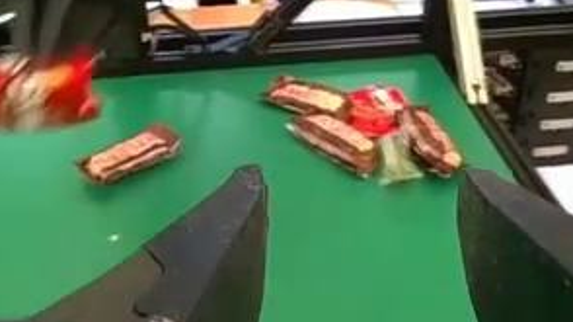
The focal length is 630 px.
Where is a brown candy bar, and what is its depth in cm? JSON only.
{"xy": [147, 149], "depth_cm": 56.3}
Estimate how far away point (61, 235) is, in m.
0.499
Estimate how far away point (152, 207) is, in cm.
52.4
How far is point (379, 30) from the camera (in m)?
0.764
